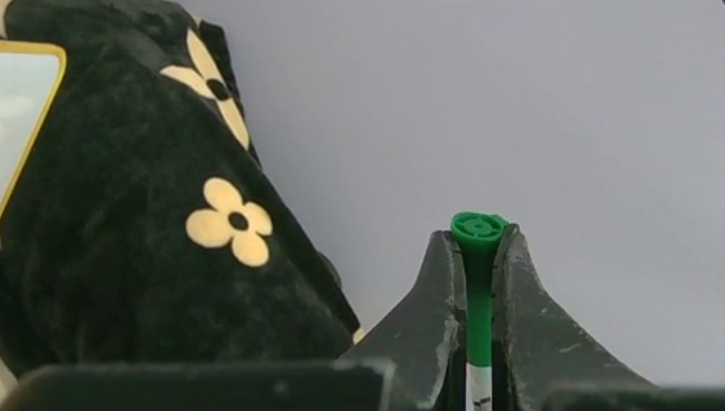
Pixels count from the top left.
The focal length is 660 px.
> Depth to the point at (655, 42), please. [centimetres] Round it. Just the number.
86
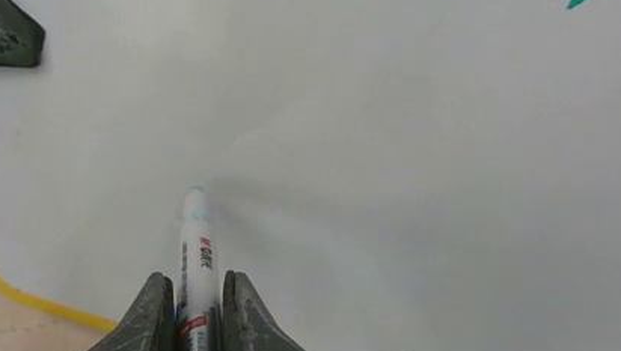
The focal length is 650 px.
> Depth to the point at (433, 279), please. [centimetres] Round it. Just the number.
23
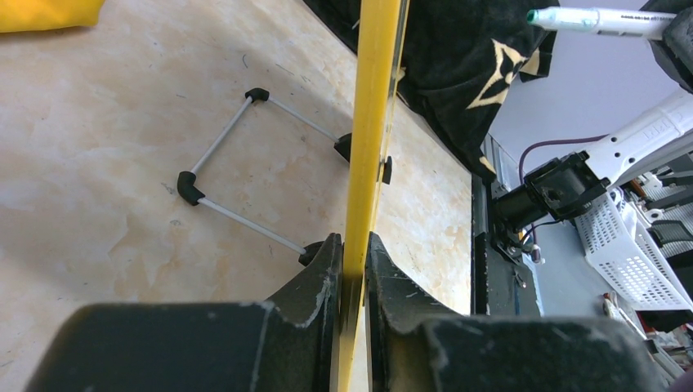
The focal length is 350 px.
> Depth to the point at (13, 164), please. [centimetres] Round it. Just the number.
18
